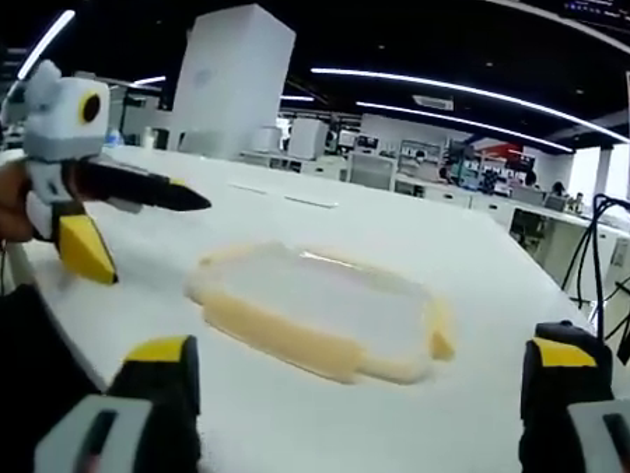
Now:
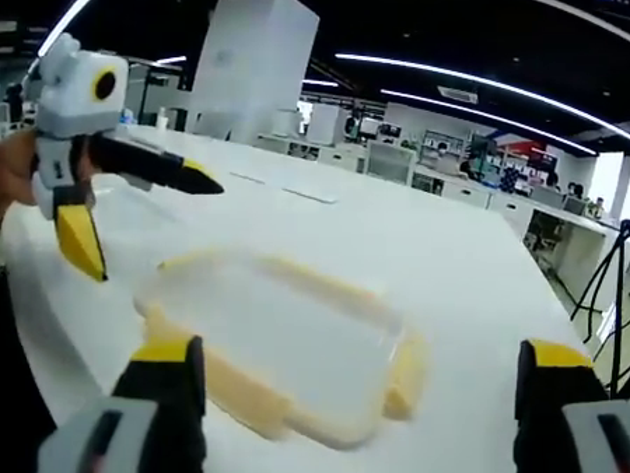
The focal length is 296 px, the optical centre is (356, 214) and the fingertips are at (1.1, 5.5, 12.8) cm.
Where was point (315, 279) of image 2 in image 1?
[346, 261]
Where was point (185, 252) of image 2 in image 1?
[223, 248]
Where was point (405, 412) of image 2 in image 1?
[449, 354]
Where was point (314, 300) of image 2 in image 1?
[348, 278]
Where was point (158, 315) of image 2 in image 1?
[222, 298]
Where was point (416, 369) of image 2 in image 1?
[450, 320]
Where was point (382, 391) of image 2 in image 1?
[426, 338]
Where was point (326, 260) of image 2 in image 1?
[346, 251]
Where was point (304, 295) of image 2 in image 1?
[339, 276]
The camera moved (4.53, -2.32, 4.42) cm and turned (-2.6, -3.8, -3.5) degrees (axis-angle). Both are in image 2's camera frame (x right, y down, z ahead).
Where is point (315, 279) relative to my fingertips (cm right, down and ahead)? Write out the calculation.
In image 1: (346, 261)
Lens distortion: small
Without the rotation = (346, 261) rotated by (2.6, 3.8, 3.5) degrees = (363, 247)
Disparity in x = 363 - 315 = 48 px
Pixels from centre = 363 - 356 = 7 px
Depth = (focal length × move right - pixels from centre × move ahead) / disparity = (296 × 4.53 - 7 × 4.42) / 48 = (1340.88 - 30.94) / 48 = 1309.94 / 48 = 27.3 cm
Right of the camera = (x - centre x) × depth / focal length = (315 - 356) × 27.3 / 296 = -3.8 cm
Down from the camera = (y - centre y) × depth / focal length = (279 - 214) × 27.3 / 296 = 6.0 cm
From the fingertips = (right, down, depth) - fingertips = (-3.8, 6.0, 27.3) - (1.1, 5.5, 12.8) = (-4.9, 0.5, 14.5) cm
Between the fingers? no
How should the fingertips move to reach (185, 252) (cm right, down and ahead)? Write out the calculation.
In image 1: (223, 248)
Lens distortion: too large to triangulate
Depth by eye ≈ 27.5 cm
Right of the camera ≈ -18.1 cm
Down from the camera ≈ 4.0 cm
From the fingertips = (right, down, depth) - fingertips = (-18.1, 4.0, 27.5) - (1.1, 5.5, 12.8) = (-19.2, -1.5, 14.7) cm
Between the fingers? no
